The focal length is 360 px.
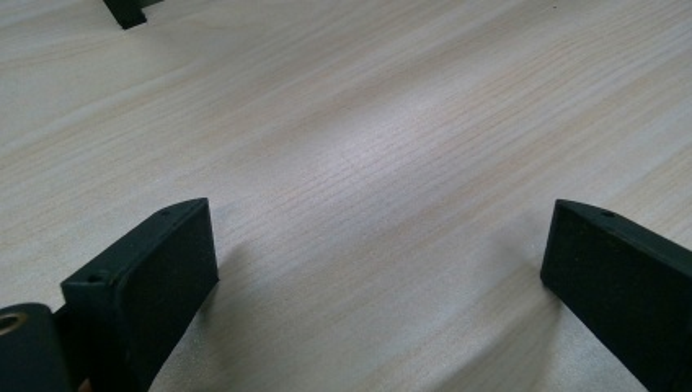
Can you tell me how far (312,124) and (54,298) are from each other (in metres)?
0.106

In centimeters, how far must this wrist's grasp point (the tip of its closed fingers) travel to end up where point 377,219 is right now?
1.6

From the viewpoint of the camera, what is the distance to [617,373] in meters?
0.091

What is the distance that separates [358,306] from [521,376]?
0.053 meters

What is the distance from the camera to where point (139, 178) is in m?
0.137

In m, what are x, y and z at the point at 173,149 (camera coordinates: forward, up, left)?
(0.144, 0.019, 0.070)

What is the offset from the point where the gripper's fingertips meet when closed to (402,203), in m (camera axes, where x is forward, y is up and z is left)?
(0.019, 0.005, -0.011)

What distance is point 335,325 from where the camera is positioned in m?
0.113

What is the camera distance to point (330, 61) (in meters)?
0.166

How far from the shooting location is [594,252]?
3.08 inches

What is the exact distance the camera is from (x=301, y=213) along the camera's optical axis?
13.1 centimetres

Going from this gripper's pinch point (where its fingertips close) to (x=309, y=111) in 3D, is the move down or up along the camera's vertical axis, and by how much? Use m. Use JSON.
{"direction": "up", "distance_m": 0.044}

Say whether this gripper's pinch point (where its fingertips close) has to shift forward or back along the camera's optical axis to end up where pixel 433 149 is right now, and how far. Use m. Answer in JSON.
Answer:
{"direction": "forward", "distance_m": 0.031}

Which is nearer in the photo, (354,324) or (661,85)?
(354,324)

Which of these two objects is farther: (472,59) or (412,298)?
(472,59)

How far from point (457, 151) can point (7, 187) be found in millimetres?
177

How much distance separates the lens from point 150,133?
5.79 inches

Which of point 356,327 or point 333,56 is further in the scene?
point 333,56

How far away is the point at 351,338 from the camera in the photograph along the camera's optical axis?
4.37 inches

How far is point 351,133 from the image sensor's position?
148 millimetres

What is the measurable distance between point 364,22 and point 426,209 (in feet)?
0.348

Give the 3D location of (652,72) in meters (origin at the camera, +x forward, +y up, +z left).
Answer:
(0.165, 0.058, -0.143)

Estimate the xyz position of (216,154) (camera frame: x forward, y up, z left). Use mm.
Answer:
(143, 17, 52)

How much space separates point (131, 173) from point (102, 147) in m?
0.020

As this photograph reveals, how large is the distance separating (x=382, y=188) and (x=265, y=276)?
5.4 centimetres
